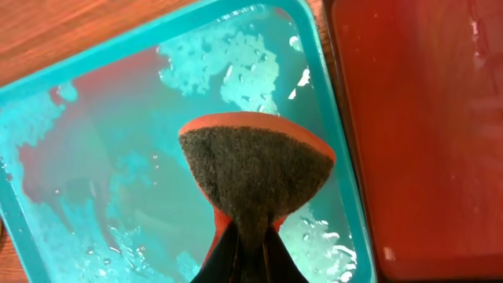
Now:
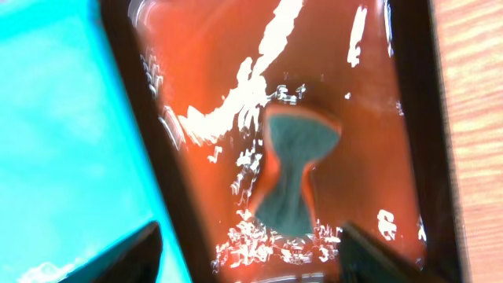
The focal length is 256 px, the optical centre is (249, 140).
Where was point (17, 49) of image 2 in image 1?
[205, 34]
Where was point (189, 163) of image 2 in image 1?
[365, 144]
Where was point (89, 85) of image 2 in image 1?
[271, 67]
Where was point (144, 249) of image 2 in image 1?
on the gripper
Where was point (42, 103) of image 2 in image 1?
[218, 84]
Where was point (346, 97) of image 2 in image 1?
out of view
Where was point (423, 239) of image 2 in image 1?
out of view
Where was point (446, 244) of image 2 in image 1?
out of view
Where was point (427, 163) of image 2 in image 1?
out of view
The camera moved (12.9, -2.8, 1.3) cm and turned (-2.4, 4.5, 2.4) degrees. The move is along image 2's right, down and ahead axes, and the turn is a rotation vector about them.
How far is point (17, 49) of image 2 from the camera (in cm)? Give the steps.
In image 1: (205, 34)
Lens distortion: small
With the camera's turn undone = (205, 34) rotated by (2.4, -4.5, -2.4) degrees = (178, 22)
Shift in x = 178 - 17 = 161 px
Pixels from centre = 178 - 249 = -71 px
Depth = (focal length · move right - pixels from centre · move ahead) / shift = (256 · 12.9 - (-71) · 1.3) / 161 = (3302.4 - (-92.3)) / 161 = 3394.7 / 161 = 21.1 cm
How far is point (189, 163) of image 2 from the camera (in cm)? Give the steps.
In image 1: (365, 144)
Lens distortion: small
With the camera's turn undone = (365, 144) rotated by (2.4, -4.5, -2.4) degrees = (341, 129)
Shift in x = 341 - 189 = 152 px
Pixels from centre = 341 - 249 = 92 px
Depth = (focal length · move right - pixels from centre · move ahead) / shift = (256 · 12.9 - 92 · 1.3) / 152 = (3302.4 - 119.6) / 152 = 3182.8 / 152 = 20.9 cm
